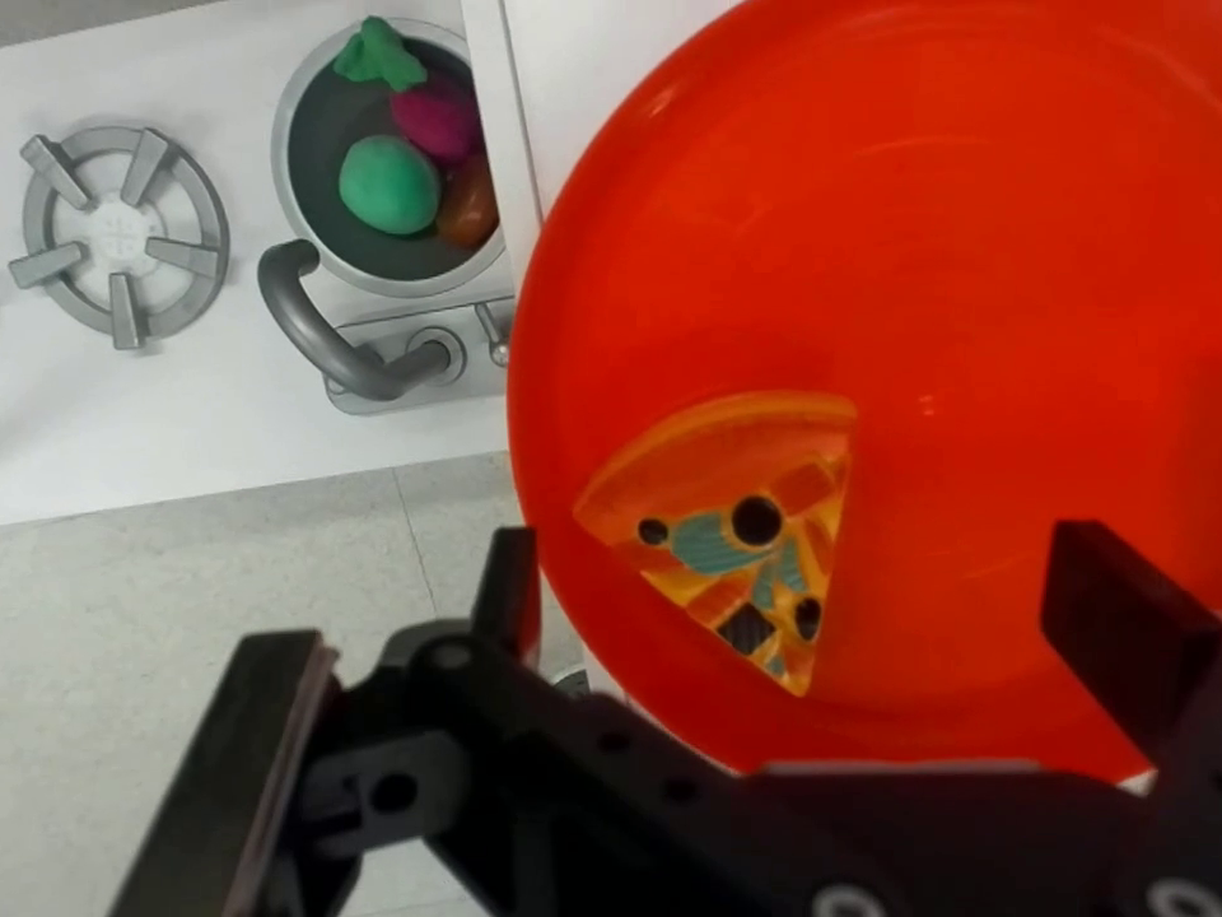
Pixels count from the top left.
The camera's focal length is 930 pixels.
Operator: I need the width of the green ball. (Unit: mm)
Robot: 65 mm
